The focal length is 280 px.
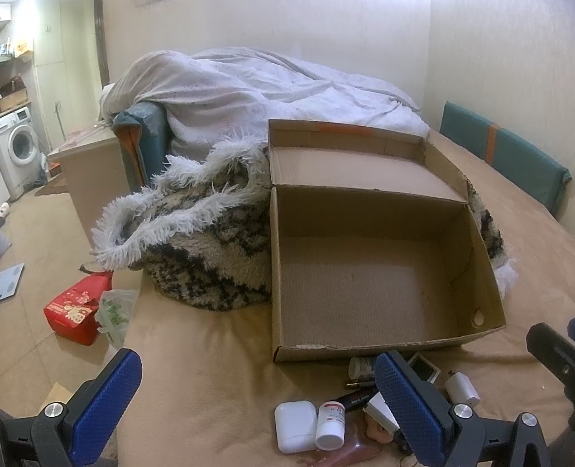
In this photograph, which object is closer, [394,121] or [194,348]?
[194,348]

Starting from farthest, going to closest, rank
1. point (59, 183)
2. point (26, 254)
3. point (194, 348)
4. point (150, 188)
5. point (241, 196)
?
point (59, 183) > point (26, 254) > point (150, 188) > point (241, 196) > point (194, 348)

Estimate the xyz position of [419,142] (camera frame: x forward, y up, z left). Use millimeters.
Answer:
(463, 174, -247)

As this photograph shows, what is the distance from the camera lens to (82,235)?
1.187 m

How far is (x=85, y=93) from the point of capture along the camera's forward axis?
93.57 inches

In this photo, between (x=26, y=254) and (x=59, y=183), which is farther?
(x=59, y=183)

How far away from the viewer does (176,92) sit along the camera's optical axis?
539 millimetres

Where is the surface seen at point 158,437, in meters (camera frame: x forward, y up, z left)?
(0.199, -0.199, 0.125)

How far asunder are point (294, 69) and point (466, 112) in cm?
98.0

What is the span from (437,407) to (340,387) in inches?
9.19

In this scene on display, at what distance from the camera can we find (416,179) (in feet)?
1.245

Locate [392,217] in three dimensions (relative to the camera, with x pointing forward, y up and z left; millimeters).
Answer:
(366, 24, -145)

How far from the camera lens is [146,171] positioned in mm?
507

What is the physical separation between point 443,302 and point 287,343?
24.1 centimetres

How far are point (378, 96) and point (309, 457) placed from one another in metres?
1.582

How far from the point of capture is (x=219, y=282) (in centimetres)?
34.8

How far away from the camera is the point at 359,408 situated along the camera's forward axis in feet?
0.815

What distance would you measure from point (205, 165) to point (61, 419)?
0.372 metres

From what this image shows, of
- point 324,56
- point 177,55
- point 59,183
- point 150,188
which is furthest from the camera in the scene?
point 59,183

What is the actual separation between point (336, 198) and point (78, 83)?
3.580 metres

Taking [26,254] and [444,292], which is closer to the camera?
[444,292]

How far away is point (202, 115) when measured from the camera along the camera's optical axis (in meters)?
0.559

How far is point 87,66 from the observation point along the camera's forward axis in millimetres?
2235
